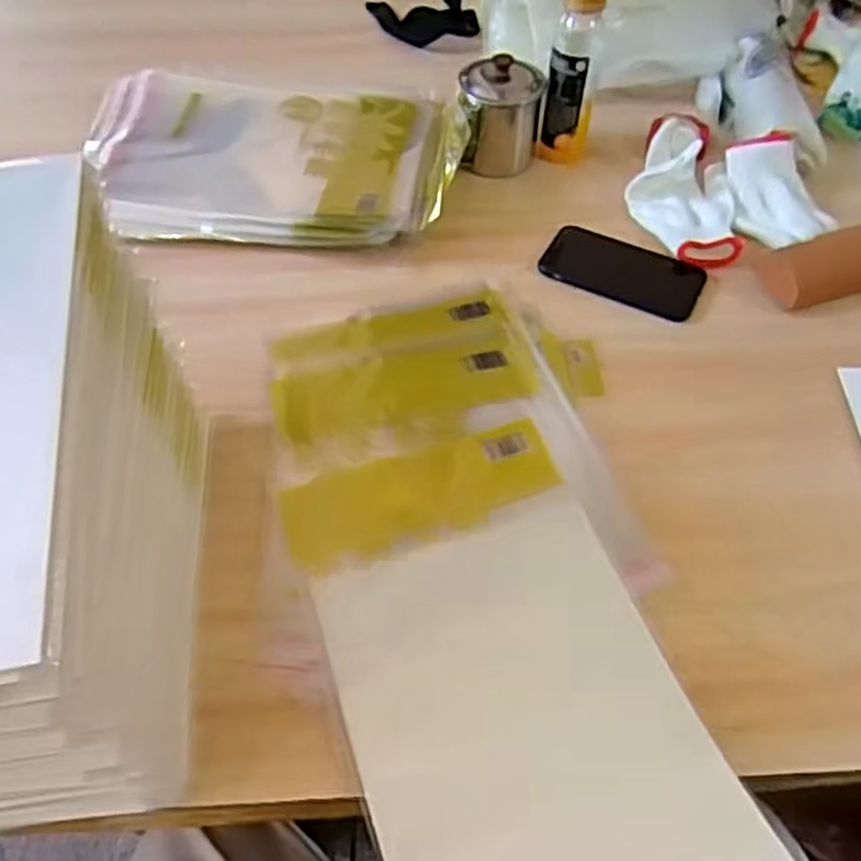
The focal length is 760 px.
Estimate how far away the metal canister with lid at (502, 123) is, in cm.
82.2
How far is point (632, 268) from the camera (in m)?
0.733
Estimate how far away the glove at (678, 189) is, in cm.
79.1
